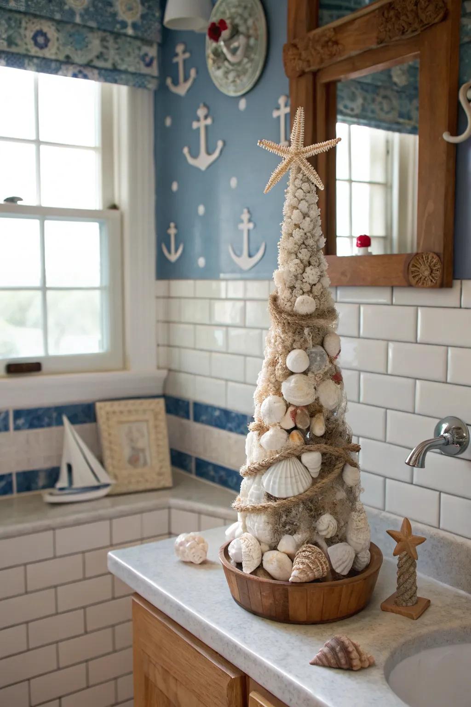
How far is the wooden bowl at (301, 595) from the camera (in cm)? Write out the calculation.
Opposite edges: (219, 558), (383, 558)
Physical span ≈ 30.3 cm
Span in the image = 383 - 219 = 164 px
Focal length ≈ 700 px
Distance from the camera = focal length × physical span / span in the image = 700 × 30.3 / 164 = 129.3 cm
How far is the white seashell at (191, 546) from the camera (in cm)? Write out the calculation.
Opposite edges: (174, 548), (208, 548)
Physical span ≈ 7.6 cm
Span in the image = 208 - 174 = 34 px
Distance from the camera = focal length × physical span / span in the image = 700 × 7.6 / 34 = 156.5 cm
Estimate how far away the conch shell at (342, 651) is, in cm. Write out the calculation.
Opposite edges: (313, 657), (374, 664)
Physical span ≈ 10.2 cm
Span in the image = √((374 - 313)² + (664 - 657)²) = 61 px
Distance from the camera = focal length × physical span / span in the image = 700 × 10.2 / 61 = 117.0 cm
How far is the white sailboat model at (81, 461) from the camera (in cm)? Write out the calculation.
Opposite edges: (65, 416), (65, 504)
Physical span ≈ 30.2 cm
Span in the image = 504 - 416 = 88 px
Distance from the camera = focal length × physical span / span in the image = 700 × 30.2 / 88 = 240.2 cm
